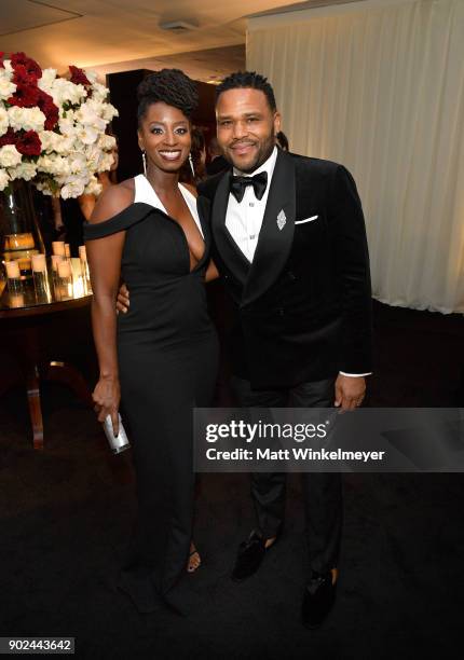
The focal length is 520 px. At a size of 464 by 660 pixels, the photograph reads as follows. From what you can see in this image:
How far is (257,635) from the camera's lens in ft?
6.14

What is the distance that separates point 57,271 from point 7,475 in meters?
1.17

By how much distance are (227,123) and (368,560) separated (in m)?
1.86

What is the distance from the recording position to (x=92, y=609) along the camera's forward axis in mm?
1971

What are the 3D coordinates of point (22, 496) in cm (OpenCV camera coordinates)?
(-109, 86, 268)

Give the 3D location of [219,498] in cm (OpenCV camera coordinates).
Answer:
(-6, 87, 268)

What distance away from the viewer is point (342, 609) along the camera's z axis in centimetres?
198

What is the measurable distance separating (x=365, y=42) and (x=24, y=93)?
502cm

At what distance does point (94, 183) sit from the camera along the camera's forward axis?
2.88 metres

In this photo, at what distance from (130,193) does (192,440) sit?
2.86 ft

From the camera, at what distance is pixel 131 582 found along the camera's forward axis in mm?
2012

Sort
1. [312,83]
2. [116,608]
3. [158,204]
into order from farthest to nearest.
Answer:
[312,83]
[116,608]
[158,204]

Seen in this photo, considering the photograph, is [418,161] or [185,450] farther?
[418,161]

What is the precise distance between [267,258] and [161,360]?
0.49 meters

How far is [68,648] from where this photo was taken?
1812 millimetres

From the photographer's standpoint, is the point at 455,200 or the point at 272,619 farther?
the point at 455,200

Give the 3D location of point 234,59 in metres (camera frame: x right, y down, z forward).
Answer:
(0.05, -4.88, 9.36)

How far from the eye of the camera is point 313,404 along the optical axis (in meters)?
1.88

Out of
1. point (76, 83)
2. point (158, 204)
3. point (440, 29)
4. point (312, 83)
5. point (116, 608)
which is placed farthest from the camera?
point (312, 83)

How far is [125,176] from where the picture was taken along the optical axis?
26.2 ft

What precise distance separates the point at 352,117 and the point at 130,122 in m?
3.48

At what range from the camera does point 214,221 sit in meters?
1.80

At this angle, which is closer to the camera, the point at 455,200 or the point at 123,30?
the point at 455,200
